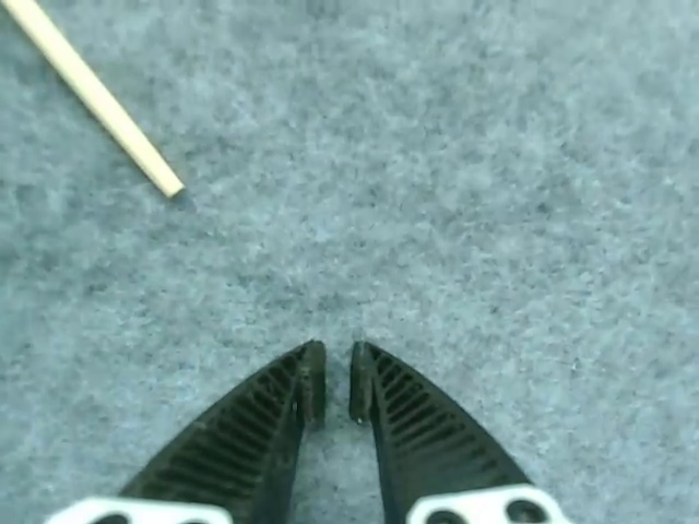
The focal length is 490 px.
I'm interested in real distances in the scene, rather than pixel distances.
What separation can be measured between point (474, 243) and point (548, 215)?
0.020 m

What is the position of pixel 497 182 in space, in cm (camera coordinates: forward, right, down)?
(12.0, 3.3, -2.0)

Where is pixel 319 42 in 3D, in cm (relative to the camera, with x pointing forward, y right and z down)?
(11.1, -0.9, -5.0)

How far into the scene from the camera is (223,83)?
109 millimetres

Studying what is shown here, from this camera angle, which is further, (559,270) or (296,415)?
(559,270)

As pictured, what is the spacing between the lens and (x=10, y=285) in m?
0.110

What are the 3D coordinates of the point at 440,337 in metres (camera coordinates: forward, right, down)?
(0.123, 0.020, 0.019)

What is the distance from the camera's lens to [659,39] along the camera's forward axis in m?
0.120

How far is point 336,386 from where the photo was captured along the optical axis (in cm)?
11.9

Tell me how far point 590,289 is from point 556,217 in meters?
0.021

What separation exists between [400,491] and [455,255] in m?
0.059

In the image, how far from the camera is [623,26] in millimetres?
118

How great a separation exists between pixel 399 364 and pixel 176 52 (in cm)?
8.4

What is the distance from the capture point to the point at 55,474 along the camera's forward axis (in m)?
0.117

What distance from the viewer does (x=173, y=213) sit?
0.112 m

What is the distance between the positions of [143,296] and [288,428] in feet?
0.154

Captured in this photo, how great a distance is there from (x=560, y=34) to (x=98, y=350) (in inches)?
5.15

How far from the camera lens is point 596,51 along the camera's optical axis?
118mm

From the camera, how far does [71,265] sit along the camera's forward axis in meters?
0.111
